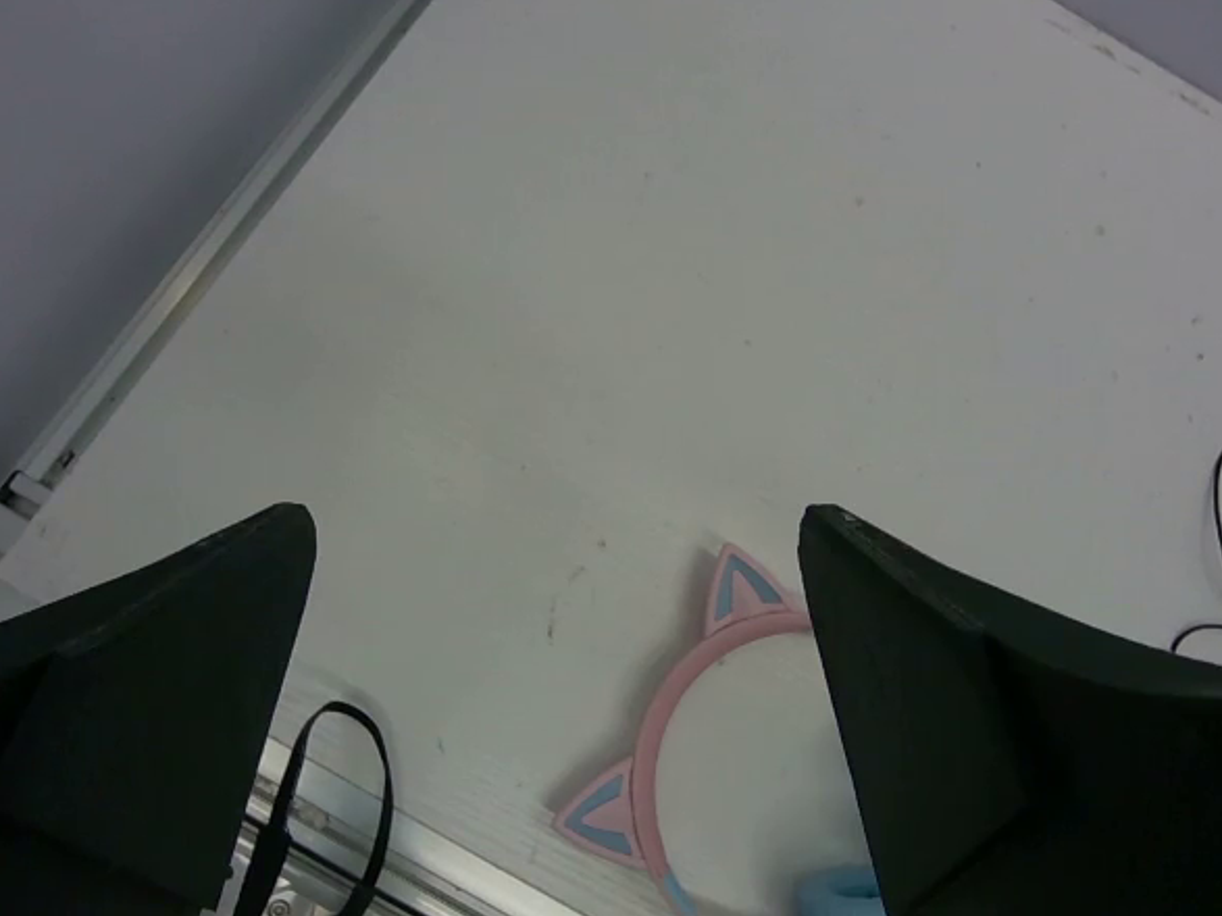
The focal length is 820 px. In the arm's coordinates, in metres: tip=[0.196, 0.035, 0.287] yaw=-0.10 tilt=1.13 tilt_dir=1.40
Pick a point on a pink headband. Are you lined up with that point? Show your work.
Pink headband: at (611, 817)
Spot straight below the gripper: (500, 592)
Offset right in the image ≈ 0.059 m
Offset up in the image ≈ -0.114 m
Image right, in the arm's axes = (cos(yaw), sin(yaw)) = (cos(-0.10), sin(-0.10)) = (0.995, -0.100)
Image up, in the arm's axes = (-sin(yaw), cos(yaw)) = (0.100, 0.995)
Move = offset right × image right + offset up × image up = 0.059 × (0.995, -0.100) + (-0.114) × (0.100, 0.995) = (0.047, -0.119) m
Goal = tip + move = (0.196, 0.035) + (0.047, -0.119) = (0.243, -0.084) m
Length of the move = √(0.047² + (-0.119)²) = 0.128 m
Lined up (within 0.02 m)? 0.128 ≥ 0.02, so no
